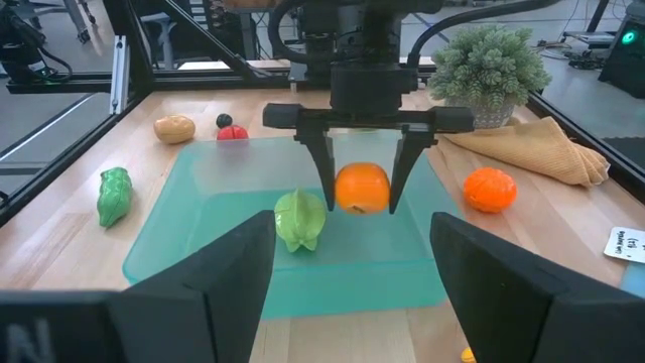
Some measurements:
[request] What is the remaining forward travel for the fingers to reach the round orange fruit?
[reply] 0.176 m
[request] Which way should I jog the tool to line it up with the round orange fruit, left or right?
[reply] right
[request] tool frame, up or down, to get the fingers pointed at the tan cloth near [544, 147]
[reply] down
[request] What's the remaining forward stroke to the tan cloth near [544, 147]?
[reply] 0.301 m
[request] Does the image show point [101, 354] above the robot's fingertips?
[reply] no
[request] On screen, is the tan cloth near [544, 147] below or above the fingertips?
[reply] above
